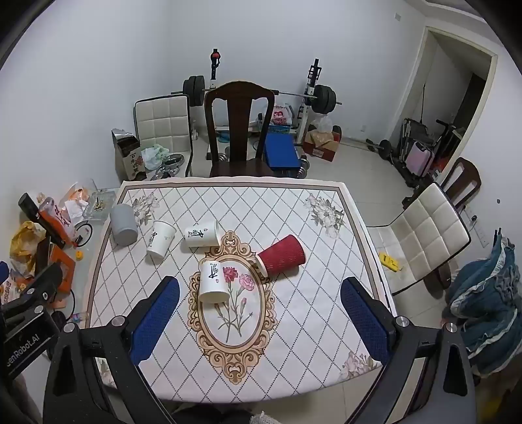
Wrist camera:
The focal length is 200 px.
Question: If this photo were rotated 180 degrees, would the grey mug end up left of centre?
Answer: No

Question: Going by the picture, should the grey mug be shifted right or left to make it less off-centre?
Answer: Right

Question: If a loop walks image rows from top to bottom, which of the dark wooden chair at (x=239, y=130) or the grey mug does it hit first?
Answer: The dark wooden chair

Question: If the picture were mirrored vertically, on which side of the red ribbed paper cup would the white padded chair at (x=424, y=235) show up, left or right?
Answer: Right

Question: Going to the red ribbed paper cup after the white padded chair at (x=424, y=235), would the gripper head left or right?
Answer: Left

